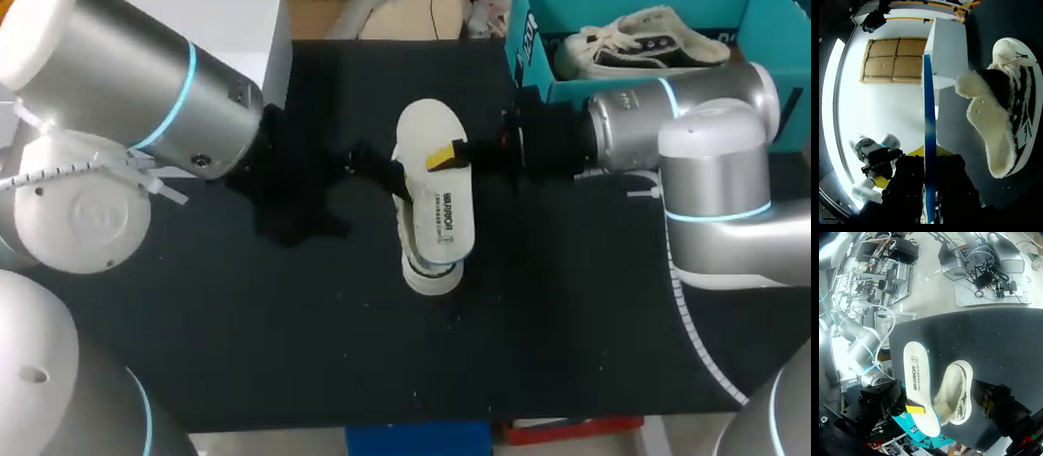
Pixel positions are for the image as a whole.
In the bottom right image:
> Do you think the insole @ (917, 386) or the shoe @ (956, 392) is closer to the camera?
insole
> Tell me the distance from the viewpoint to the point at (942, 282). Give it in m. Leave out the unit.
1.126
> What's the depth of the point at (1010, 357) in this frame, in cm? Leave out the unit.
18.8
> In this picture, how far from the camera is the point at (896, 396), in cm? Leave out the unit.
8.9
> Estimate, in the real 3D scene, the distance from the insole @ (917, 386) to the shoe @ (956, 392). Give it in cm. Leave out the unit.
14.6
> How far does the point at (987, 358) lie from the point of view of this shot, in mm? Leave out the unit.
234
